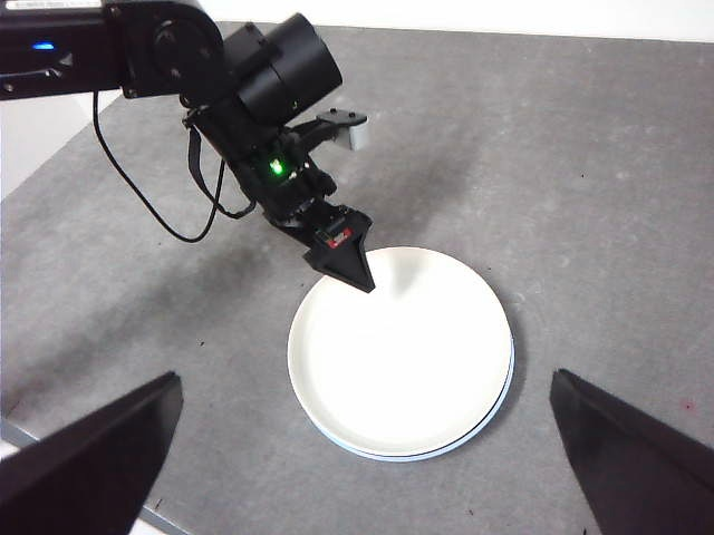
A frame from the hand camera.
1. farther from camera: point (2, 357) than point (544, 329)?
Yes.
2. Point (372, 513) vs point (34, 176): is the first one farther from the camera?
No.
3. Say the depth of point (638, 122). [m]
The camera is 0.606 m from point (638, 122).
